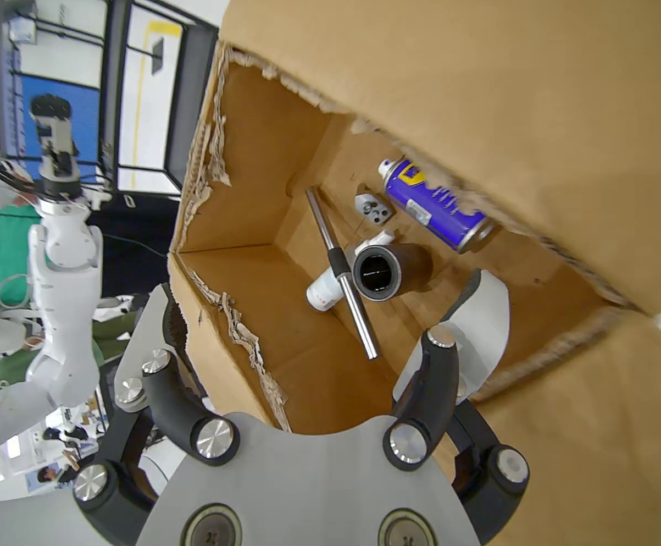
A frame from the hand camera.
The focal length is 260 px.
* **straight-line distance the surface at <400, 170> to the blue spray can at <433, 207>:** 46 mm
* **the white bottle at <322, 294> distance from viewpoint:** 314 mm
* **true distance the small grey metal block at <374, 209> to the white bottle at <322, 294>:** 114 mm
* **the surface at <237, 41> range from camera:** 185 mm
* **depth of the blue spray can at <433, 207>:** 210 mm
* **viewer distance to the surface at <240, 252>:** 361 mm
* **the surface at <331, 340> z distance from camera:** 317 mm
